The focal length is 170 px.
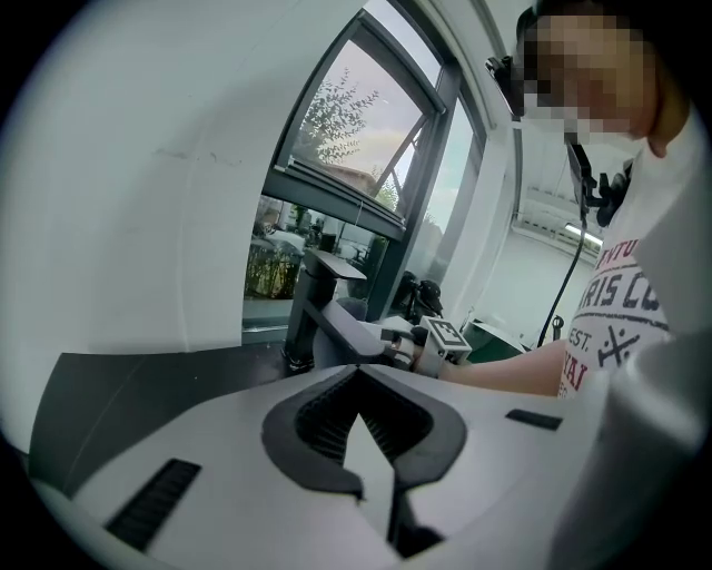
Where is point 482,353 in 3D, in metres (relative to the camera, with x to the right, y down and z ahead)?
(1.091, 0.599, 1.189)

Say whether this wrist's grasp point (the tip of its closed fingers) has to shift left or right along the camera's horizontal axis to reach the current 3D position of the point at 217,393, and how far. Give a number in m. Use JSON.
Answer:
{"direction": "left", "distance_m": 0.184}

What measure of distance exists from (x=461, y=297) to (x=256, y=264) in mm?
1638

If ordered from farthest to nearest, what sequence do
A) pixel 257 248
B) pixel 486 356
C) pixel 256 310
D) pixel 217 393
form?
pixel 486 356 → pixel 256 310 → pixel 257 248 → pixel 217 393

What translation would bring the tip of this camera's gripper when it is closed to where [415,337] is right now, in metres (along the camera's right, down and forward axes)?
(0.074, 0.020, 0.107)

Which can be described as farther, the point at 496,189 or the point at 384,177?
the point at 496,189

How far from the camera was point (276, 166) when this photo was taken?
38.9cm

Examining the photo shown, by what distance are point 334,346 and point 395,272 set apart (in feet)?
2.724

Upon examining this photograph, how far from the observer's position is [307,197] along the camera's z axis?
49.7 centimetres

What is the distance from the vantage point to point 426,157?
2.558 ft

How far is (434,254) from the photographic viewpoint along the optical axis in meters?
1.478

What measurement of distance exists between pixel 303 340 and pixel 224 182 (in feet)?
0.797

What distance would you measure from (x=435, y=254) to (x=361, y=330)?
5.072 feet

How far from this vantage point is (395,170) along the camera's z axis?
75.4 centimetres

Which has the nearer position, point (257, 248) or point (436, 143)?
point (257, 248)

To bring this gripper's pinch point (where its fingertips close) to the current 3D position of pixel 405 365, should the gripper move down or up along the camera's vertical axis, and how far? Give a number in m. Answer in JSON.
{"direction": "down", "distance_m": 0.051}

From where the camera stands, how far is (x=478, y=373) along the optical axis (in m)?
0.179

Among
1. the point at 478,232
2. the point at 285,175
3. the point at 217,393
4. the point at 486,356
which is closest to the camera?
the point at 217,393

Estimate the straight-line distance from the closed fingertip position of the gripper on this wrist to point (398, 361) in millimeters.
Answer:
111

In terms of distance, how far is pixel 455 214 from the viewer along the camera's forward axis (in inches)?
56.97

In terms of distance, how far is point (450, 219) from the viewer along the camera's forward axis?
147.3cm

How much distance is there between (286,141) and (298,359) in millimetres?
546

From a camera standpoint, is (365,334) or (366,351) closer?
(366,351)

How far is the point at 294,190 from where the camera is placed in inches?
18.20

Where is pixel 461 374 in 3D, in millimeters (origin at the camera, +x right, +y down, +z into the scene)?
(134, 115, 178)

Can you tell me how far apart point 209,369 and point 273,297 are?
561mm

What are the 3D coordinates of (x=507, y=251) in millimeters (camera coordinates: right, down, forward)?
(3416, -743, 2982)
